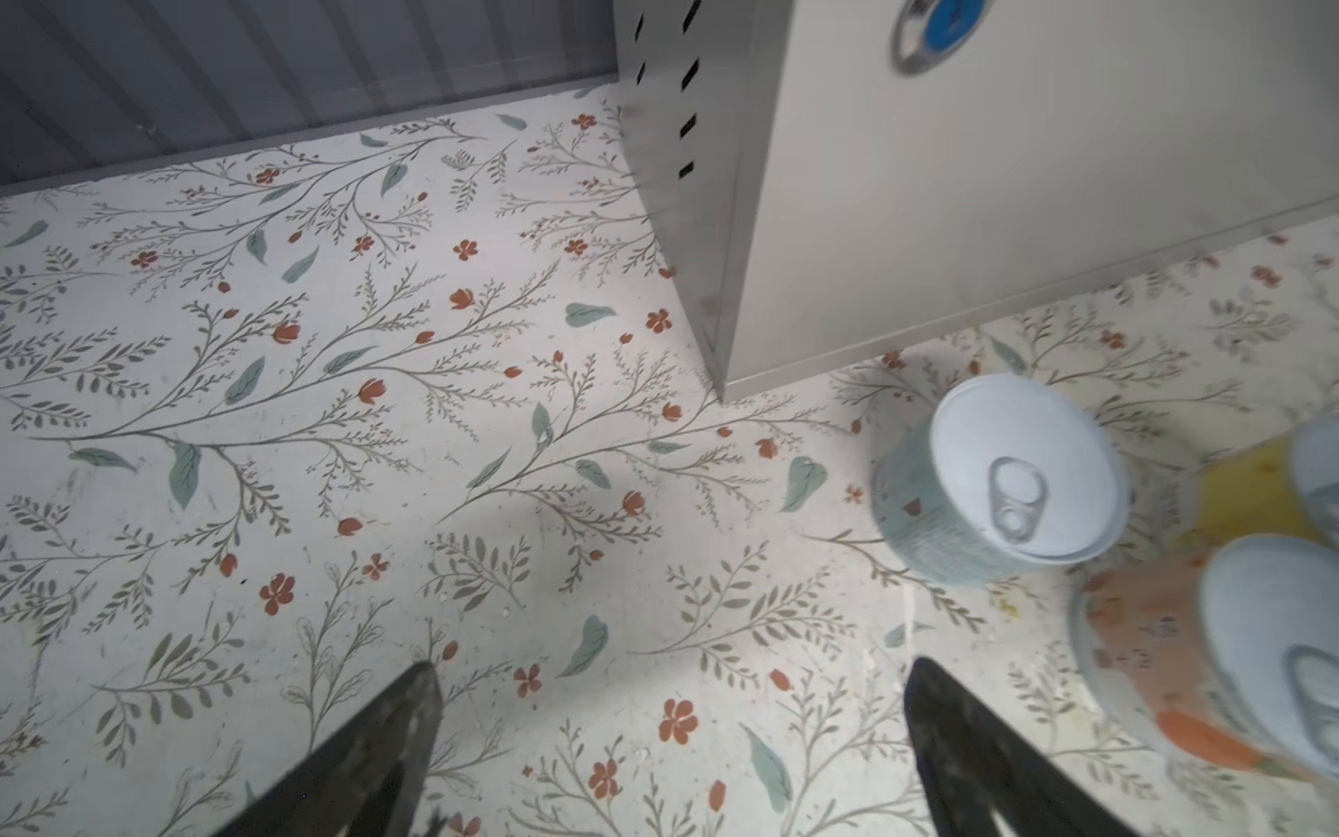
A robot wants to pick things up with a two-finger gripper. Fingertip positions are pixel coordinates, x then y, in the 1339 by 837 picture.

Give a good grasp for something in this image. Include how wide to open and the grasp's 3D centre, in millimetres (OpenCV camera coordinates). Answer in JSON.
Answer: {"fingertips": [[918, 405], [1057, 586]], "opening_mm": 90, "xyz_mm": [142, 30, 216]}

